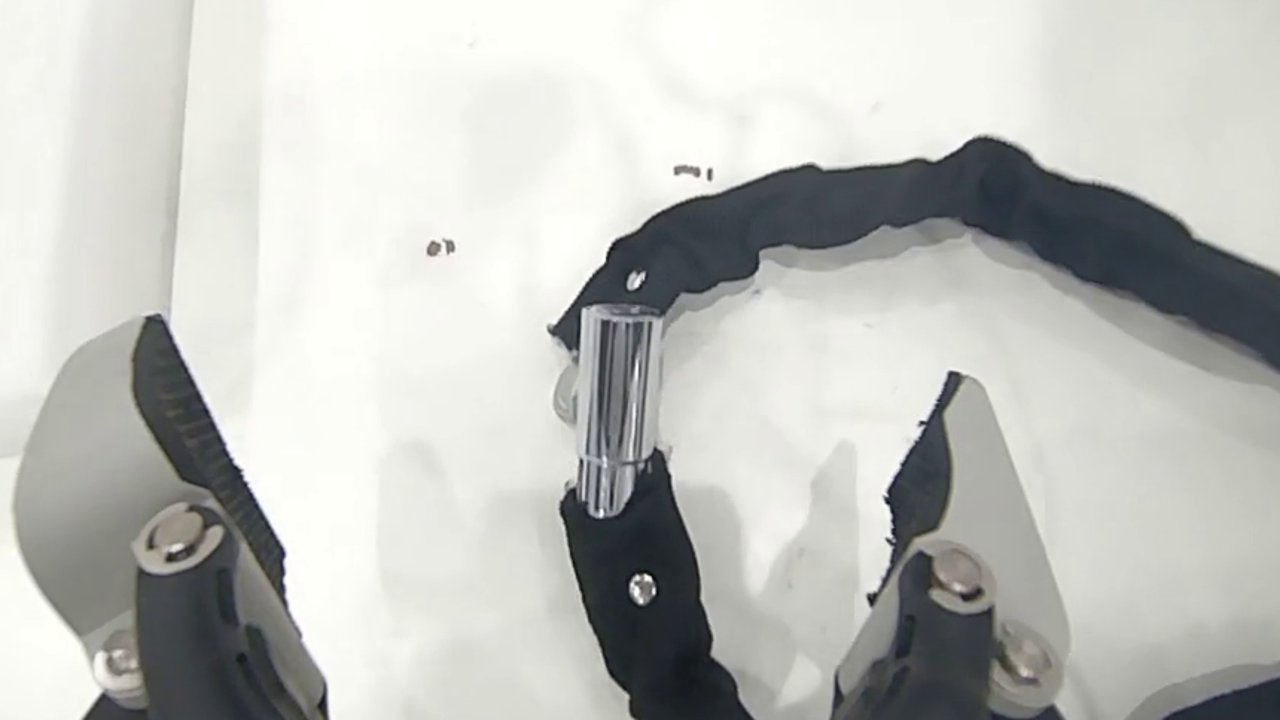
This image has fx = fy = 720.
How wide is the chrome cylinder @ x=619, y=350, for grasping purposes? Tell me briefly. Answer: Best guess: 0.019 m.
Looking at this picture, how long is the chrome cylinder @ x=619, y=350? Tell me briefly. Answer: Approximately 0.049 m.
How far into the scene is the chrome cylinder @ x=619, y=350, counting from the camera? Answer in a sentence. Answer: That's 0.163 m.
